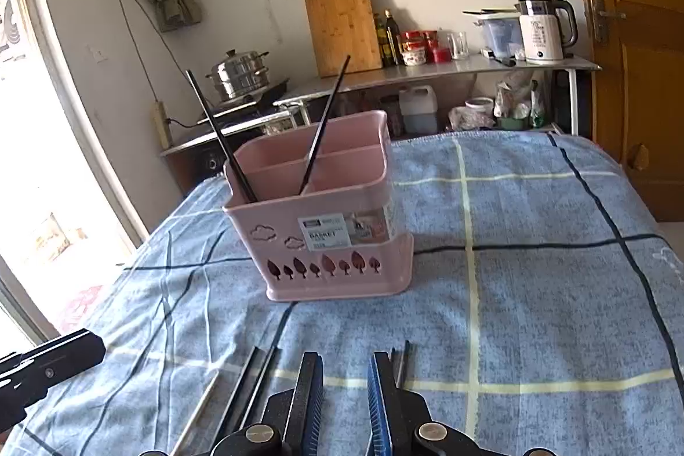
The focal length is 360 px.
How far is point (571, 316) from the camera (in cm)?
23.5
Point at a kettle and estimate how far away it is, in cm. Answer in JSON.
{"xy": [539, 20], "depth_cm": 79.5}
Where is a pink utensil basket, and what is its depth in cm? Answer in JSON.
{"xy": [336, 239], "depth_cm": 29.7}
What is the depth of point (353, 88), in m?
1.144
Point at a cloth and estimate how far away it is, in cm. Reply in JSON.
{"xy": [555, 324], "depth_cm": 23.5}
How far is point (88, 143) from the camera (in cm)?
115.9
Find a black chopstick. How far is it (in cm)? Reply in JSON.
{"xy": [320, 132], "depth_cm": 28.4}
